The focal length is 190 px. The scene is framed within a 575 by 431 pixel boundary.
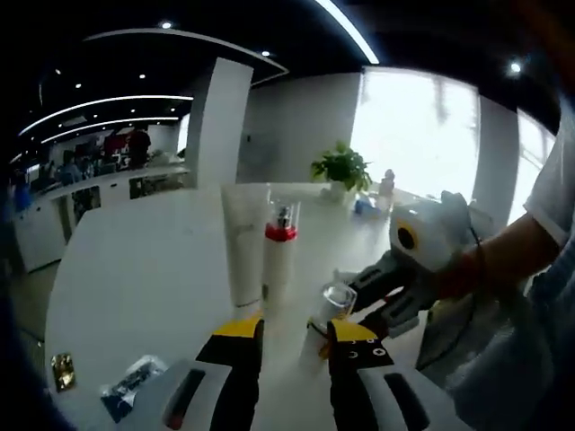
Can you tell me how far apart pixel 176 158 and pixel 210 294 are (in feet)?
13.77

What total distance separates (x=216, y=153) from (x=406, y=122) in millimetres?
2556

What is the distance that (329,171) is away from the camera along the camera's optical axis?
1.09 metres

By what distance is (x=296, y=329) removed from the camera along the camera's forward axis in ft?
0.82

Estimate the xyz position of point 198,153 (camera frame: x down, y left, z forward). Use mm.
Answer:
(-1108, 1344, 2180)

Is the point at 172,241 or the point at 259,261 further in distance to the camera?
the point at 172,241

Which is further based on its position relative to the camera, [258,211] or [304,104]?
[304,104]

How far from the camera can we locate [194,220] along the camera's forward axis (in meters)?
0.55

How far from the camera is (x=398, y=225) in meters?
0.16

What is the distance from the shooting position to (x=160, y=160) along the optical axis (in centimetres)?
295.2

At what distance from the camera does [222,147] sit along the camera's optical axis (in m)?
2.40

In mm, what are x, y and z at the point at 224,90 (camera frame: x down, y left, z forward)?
(-2028, 1018, 1964)

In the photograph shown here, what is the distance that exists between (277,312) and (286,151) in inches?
109.23

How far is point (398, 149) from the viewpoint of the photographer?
6.148ft

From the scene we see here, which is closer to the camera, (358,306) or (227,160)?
(358,306)

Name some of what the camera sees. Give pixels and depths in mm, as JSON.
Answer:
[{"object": "tube", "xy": [244, 242], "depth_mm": 203}]

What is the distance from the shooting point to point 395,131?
5.960 feet

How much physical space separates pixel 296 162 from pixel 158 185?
258.4 centimetres
